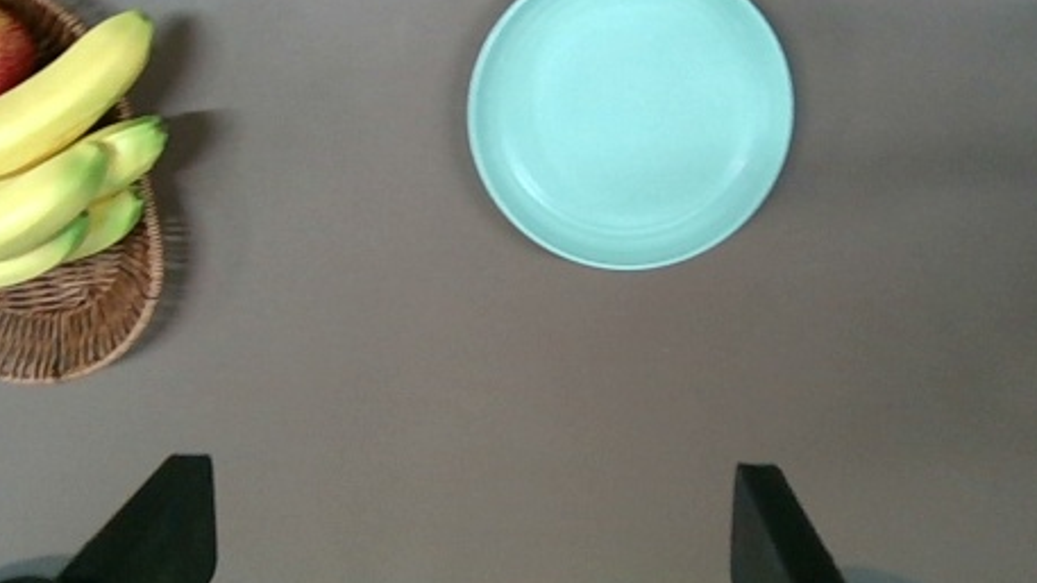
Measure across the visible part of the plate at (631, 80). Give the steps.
Physical span ≈ 20.2 cm
Edge pixels: (468, 112), (793, 112)
Span in the image = 793 - 468 = 325 px
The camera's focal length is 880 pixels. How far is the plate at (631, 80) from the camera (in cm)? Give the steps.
Depth = focal length * physical span / span in the image = 880 * 20.2 / 325 = 54.7 cm
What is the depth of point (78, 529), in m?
0.663
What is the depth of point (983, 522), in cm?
63.8
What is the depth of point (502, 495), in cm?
64.4
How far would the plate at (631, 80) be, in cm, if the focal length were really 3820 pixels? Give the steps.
Depth = focal length * physical span / span in the image = 3820 * 20.2 / 325 = 237.4 cm
